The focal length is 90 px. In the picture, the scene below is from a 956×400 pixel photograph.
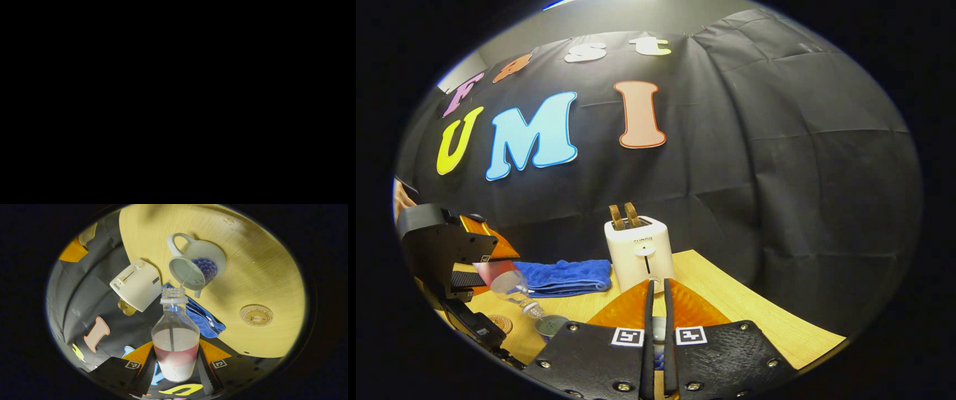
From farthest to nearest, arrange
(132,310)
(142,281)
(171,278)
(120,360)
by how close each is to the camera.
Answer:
(132,310) → (171,278) → (142,281) → (120,360)

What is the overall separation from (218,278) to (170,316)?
0.15m

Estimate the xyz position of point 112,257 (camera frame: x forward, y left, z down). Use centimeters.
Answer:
(41.8, 43.3, -37.5)

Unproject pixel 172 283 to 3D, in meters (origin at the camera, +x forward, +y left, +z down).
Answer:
(0.321, 0.002, -0.091)

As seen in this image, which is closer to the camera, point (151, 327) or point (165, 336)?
point (165, 336)

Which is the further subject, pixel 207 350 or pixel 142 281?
pixel 142 281

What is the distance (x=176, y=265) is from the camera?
0.13m

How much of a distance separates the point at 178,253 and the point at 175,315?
9.0 cm

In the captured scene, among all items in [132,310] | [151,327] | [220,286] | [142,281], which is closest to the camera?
[220,286]

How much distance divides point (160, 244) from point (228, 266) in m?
0.17

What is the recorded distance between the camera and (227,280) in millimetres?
154

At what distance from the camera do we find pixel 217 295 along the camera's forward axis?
218 mm

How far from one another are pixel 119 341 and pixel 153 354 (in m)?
0.43

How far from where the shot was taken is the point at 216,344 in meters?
0.48

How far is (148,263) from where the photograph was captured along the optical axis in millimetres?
272

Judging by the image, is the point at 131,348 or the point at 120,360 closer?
the point at 120,360

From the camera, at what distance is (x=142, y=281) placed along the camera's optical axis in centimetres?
26.1

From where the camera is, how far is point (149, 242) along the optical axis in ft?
0.61

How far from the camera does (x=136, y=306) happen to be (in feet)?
1.03

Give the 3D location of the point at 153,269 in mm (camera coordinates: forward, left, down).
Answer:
(272, 70, -137)

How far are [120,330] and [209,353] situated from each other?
0.48 m

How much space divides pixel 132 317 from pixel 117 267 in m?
0.41

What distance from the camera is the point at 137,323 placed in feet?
1.41
